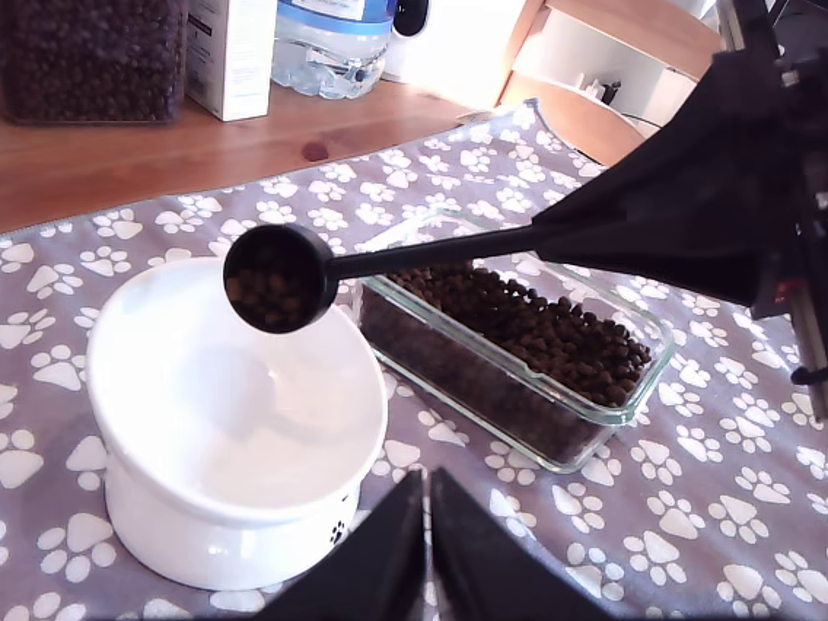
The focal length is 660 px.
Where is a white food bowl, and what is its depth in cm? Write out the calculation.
Pixel: (220, 529)
Opposite edges: (86, 374), (359, 487)
Span in pixels = √((359 - 86)² + (487 - 374)²) = 295 px
True span ≈ 11.5 cm
Depth = focal length × true span / span in pixels = 660 × 11.5 / 295 = 25.7 cm
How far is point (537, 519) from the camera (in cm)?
34.8
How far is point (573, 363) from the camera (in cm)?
39.5
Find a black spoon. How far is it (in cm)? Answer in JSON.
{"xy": [279, 276], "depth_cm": 26.9}
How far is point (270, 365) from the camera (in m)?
0.326
